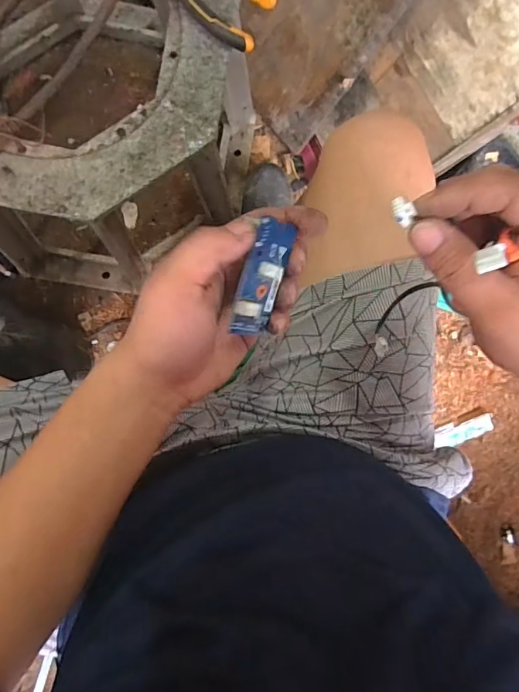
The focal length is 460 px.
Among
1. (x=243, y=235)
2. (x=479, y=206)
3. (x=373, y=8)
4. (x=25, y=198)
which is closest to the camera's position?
(x=479, y=206)

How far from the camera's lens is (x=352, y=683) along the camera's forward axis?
0.199 meters

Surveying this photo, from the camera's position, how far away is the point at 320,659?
0.699 ft

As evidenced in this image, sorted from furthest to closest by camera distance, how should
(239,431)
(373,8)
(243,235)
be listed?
(373,8)
(239,431)
(243,235)

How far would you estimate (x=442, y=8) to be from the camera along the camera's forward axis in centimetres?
58.5

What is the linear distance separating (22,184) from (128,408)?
0.345 metres

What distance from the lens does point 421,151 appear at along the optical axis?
0.384 m

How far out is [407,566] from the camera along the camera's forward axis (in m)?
0.270

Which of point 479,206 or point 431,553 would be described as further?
point 431,553

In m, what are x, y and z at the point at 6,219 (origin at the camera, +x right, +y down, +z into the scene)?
(-0.338, -0.170, 0.597)

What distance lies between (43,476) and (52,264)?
61.6cm

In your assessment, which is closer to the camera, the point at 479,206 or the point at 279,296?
the point at 479,206

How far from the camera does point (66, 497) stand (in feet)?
0.845

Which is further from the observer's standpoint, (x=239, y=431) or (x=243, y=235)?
(x=239, y=431)

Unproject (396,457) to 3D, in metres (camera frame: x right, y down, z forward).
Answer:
(0.118, 0.096, 0.400)

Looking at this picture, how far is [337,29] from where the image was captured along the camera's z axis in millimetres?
671

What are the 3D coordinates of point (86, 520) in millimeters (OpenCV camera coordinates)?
(-102, 103, 272)

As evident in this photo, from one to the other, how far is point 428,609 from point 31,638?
0.224 meters

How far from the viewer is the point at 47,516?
255 mm

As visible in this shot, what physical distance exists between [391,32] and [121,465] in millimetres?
707

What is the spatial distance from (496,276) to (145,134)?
0.409m

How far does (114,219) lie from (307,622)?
0.493 meters

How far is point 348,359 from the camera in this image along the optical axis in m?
0.399
